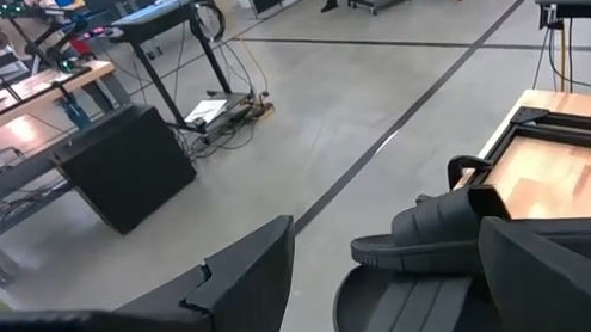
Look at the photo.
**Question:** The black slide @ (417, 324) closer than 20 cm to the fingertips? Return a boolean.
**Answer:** false

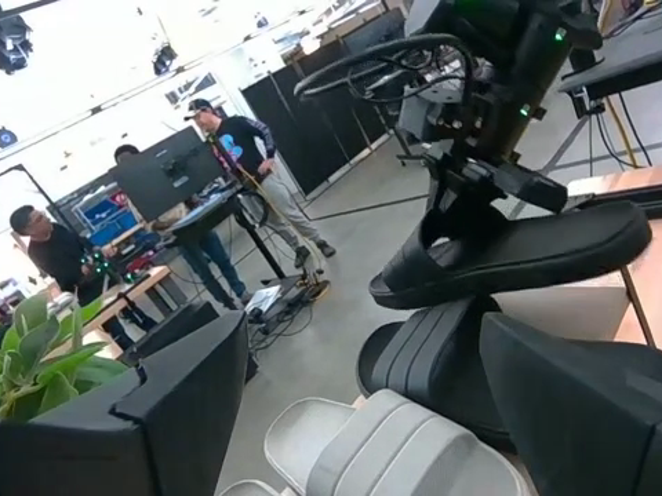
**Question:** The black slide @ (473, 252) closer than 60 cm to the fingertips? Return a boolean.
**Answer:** true

